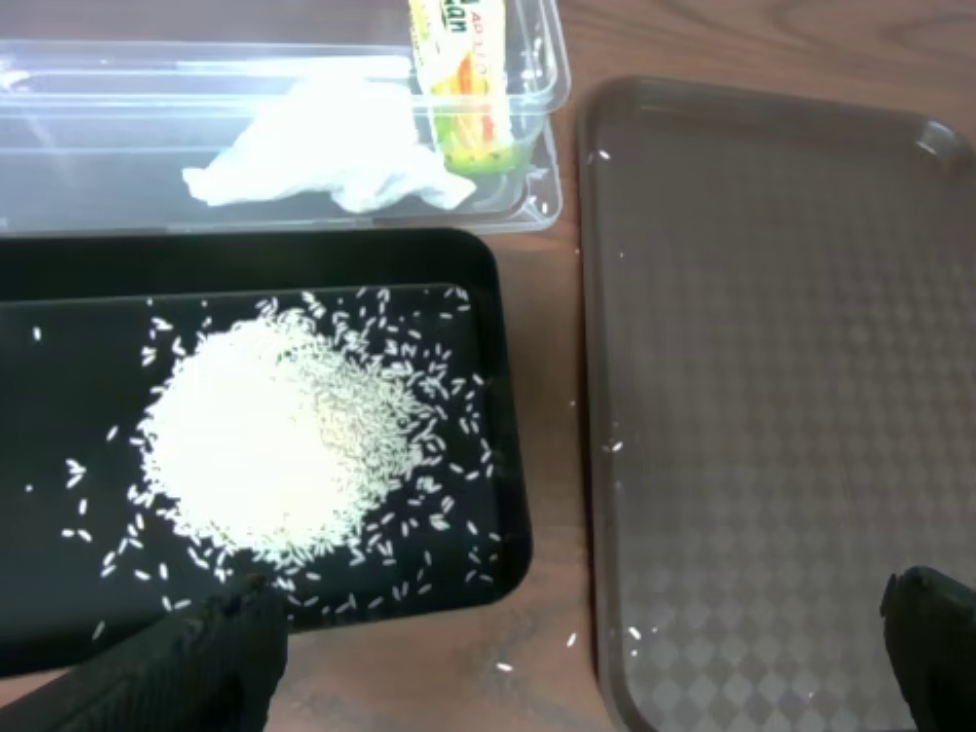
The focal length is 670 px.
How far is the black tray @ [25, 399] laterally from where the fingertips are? Should be 25.8 centimeters left.
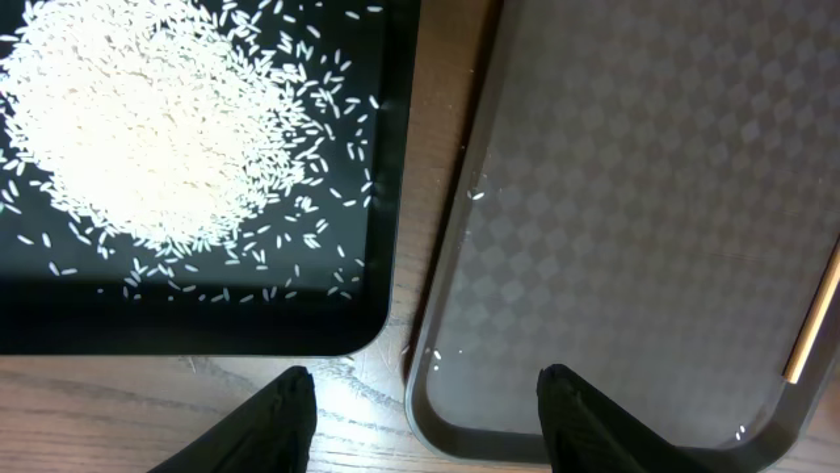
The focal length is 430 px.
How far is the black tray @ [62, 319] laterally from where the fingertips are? Should be 17.1 centimeters left.
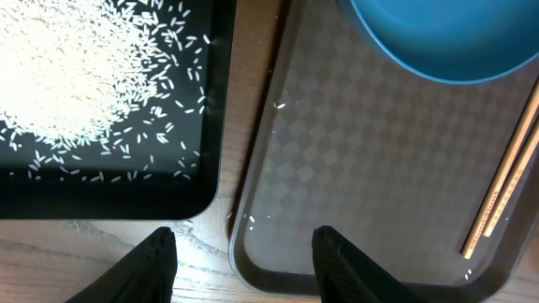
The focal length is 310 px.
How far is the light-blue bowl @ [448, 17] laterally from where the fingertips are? Should be 16.5 centimeters right.
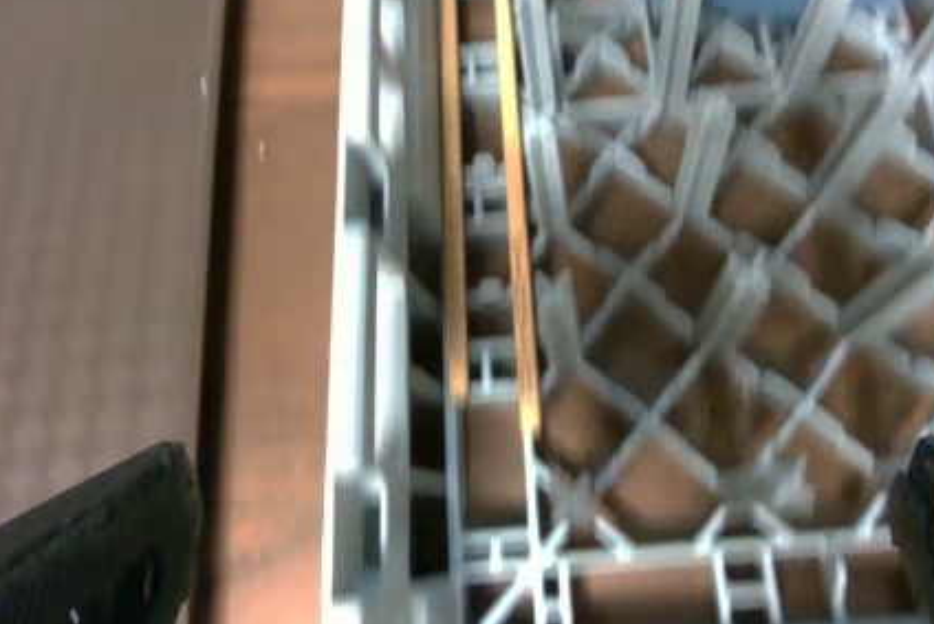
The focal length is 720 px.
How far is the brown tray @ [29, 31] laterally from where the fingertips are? Should be 26.1 centimeters left.
